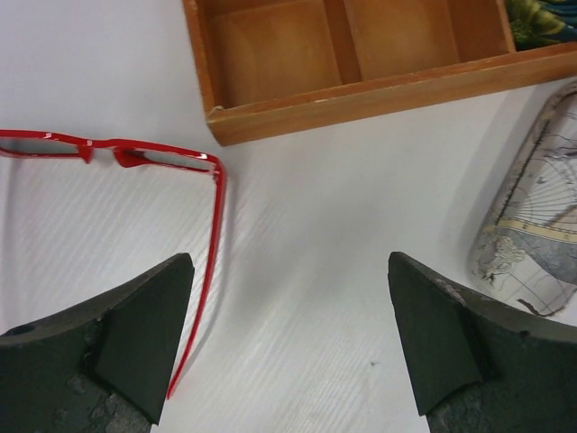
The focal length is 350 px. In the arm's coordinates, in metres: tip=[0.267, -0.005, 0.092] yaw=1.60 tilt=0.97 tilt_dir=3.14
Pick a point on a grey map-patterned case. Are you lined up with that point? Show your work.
Grey map-patterned case: pixel (524, 257)
Going straight down, the gripper lands at: (283, 257)
Gap right in the picture ≈ 0.134 m
Gap up in the picture ≈ -0.001 m
Picture right, in the arm's axes = (cos(yaw), sin(yaw)) = (cos(1.60), sin(1.60)) = (-0.029, 1.000)
Picture up, in the arm's axes = (-sin(yaw), cos(yaw)) = (-1.000, -0.029)
Move = gap right × picture right + gap up × picture up = 0.134 × (-0.029, 1.000) + (-0.001) × (-1.000, -0.029) = (-0.003, 0.134) m
Target = tip + move = (0.267, -0.005) + (-0.003, 0.134) = (0.264, 0.129) m
Distance to move = √((-0.003)² + 0.134²) = 0.134 m
Lined up (within 0.02 m)? 0.134 ≥ 0.02, so no
